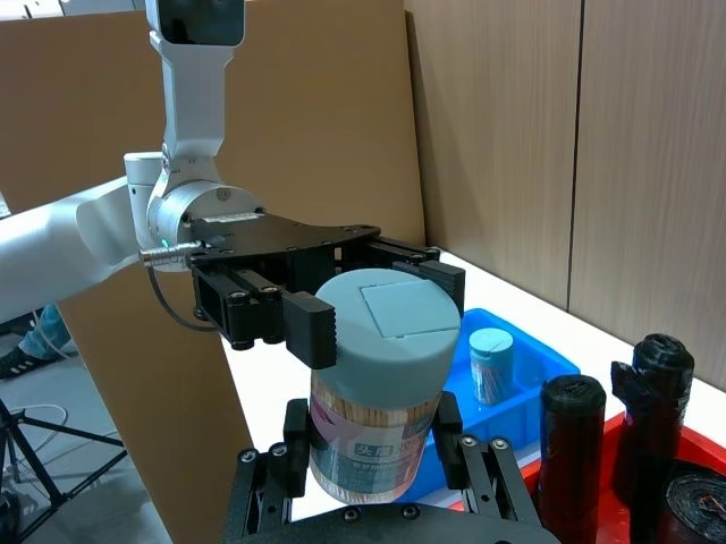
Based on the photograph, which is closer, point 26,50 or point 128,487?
point 26,50

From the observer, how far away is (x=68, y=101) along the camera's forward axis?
674 millimetres

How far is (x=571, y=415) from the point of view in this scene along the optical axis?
0.295m

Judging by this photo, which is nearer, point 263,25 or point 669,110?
point 669,110

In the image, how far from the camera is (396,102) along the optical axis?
0.877 metres

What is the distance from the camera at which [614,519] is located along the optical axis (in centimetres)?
37.9

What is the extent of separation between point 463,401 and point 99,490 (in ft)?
4.222

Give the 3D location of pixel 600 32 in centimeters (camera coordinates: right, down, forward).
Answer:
(27.7, -27.9, 51.2)

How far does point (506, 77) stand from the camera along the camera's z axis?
660 mm

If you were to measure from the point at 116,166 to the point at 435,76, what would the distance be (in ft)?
1.886

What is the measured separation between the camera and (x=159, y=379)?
0.832 metres

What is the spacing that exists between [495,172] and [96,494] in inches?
55.53

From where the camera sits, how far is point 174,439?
884mm

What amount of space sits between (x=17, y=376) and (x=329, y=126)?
6.826 feet

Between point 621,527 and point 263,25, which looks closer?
point 621,527

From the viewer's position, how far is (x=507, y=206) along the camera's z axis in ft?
2.433

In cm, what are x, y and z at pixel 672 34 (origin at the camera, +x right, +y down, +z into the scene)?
(31.4, -24.1, 44.7)

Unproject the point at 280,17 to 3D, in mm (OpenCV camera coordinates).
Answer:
(-136, -431, 748)

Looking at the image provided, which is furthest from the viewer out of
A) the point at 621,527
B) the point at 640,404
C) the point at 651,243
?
the point at 651,243

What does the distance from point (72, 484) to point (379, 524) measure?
1.651m

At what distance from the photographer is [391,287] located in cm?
14.6

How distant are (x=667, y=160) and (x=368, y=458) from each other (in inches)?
20.10

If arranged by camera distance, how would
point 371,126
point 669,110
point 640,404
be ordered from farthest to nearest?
point 371,126, point 669,110, point 640,404
